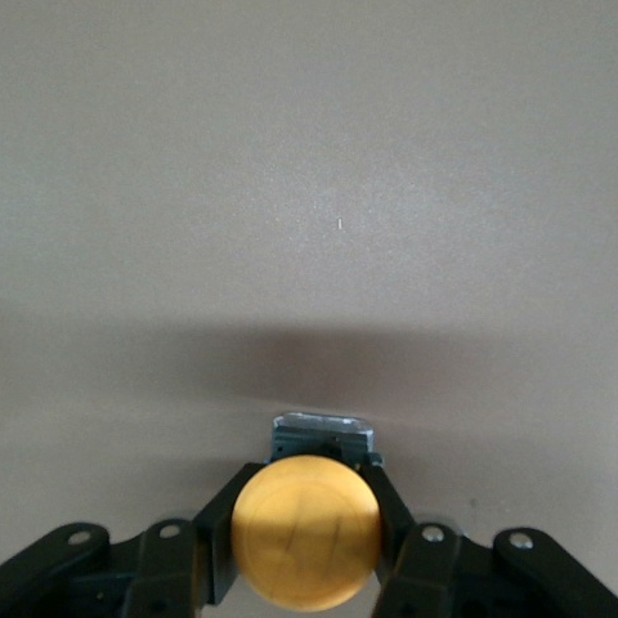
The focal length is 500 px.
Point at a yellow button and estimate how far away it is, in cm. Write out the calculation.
Location: (304, 515)
Edge pixels: (232, 533), (380, 533)
Apparent size = 380 − 232 = 148 px
Real size ≈ 3.7 cm
Distance = focal length × real size ÷ apparent size = 500 × 3.7 ÷ 148 = 12.5 cm
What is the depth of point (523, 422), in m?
0.202
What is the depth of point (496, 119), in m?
0.197
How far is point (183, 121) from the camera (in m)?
0.196
